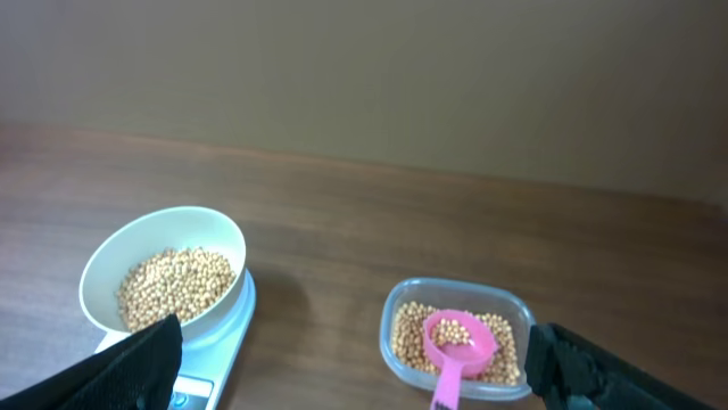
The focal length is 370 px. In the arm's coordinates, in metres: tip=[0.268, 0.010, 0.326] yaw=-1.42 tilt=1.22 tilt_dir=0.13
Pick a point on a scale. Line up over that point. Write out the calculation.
Scale: at (211, 349)
Where the gripper would land: below the image
Gap right in the image ≈ -0.155 m
Gap up in the image ≈ 0.136 m
Image right, in the arm's axes = (cos(yaw), sin(yaw)) = (cos(-1.42), sin(-1.42)) = (0.150, -0.989)
Image up, in the arm's axes = (-sin(yaw), cos(yaw)) = (0.989, 0.150)
Move = gap right × image right + gap up × image up = -0.155 × (0.150, -0.989) + 0.136 × (0.989, 0.150) = (0.111, 0.174) m
Target = tip + move = (0.268, 0.010) + (0.111, 0.174) = (0.379, 0.184) m
Length of the move = √(0.111² + 0.174²) = 0.206 m
Lined up already (within 0.02 m)? 0.206 ≥ 0.02, so no
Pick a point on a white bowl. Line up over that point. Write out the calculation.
White bowl: at (183, 227)
Where the gripper would land: below the image
Gap right in the image ≈ -0.213 m
Gap up in the image ≈ 0.266 m
Image right, in the arm's axes = (cos(yaw), sin(yaw)) = (cos(-1.42), sin(-1.42)) = (0.150, -0.989)
Image up, in the arm's axes = (-sin(yaw), cos(yaw)) = (0.989, 0.150)
Move = gap right × image right + gap up × image up = -0.213 × (0.150, -0.989) + 0.266 × (0.989, 0.150) = (0.231, 0.251) m
Target = tip + move = (0.268, 0.010) + (0.231, 0.251) = (0.499, 0.261) m
Length of the move = √(0.231² + 0.251²) = 0.341 m
Lined up already (within 0.02 m)? 0.341 ≥ 0.02, so no
